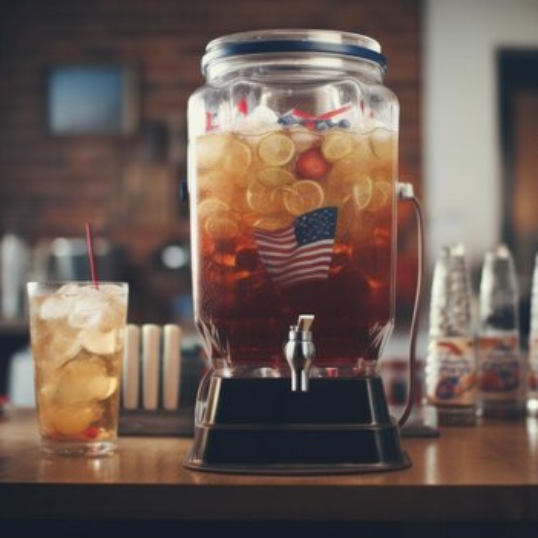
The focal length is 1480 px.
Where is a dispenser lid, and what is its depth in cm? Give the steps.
Pixel: (293, 45)
Edges: (206, 48), (379, 45)
Size in the image = sqrt((379 - 206)^2 + (48 - 45)^2) = 173 px
Real size: about 15.7 cm
Distance from the camera = focal length * real size / size in the image = 1480 * 15.7 / 173 = 134.3 cm
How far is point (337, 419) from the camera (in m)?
1.27
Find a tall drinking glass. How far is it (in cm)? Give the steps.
Pixel: (77, 364)
Edges: (77, 282), (78, 454)
Size in the image = sqrt((78 - 77)^2 + (454 - 282)^2) = 172 px
Real size: about 15.6 cm
Distance from the camera = focal length * real size / size in the image = 1480 * 15.6 / 172 = 134.2 cm
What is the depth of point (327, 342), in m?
1.32
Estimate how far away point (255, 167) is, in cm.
132.2
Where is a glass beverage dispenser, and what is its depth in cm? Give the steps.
Pixel: (293, 253)
Edges: (293, 29), (293, 471)
Size in the image = 471 - 29 = 442 px
Real size: about 39.4 cm
Distance from the camera = focal length * real size / size in the image = 1480 * 39.4 / 442 = 131.9 cm
